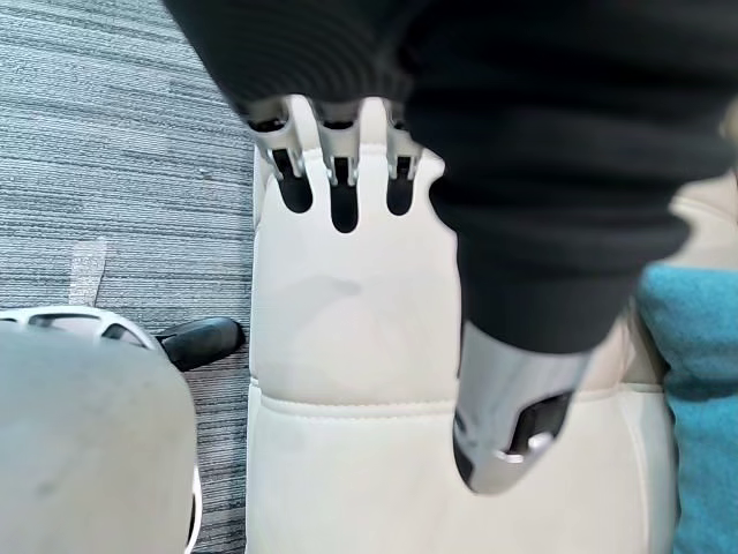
How far does the spot at [668, 472] lie from the point of view of this shot?
Answer: The spot at [668, 472] sits 0.314 m from the camera.
How far does the spot at [162, 218] lie from the point of view of this shot?
Answer: The spot at [162, 218] sits 0.584 m from the camera.
How far does the spot at [360, 80] lie from the point of view of this shot?
Answer: The spot at [360, 80] sits 0.065 m from the camera.
How far does the spot at [213, 434] lie from the point of view of this shot?
Answer: The spot at [213, 434] sits 0.567 m from the camera.
How far does the spot at [234, 364] lie from the point of view of this shot?
Answer: The spot at [234, 364] sits 0.600 m from the camera.
How far does the spot at [355, 155] lie from the point of view of this shot?
Answer: The spot at [355, 155] sits 0.152 m from the camera.
Please compute the straight-line distance between the spot at [360, 80] and the spot at [162, 218].
Answer: The actual distance between the spot at [360, 80] and the spot at [162, 218] is close to 0.634 m.
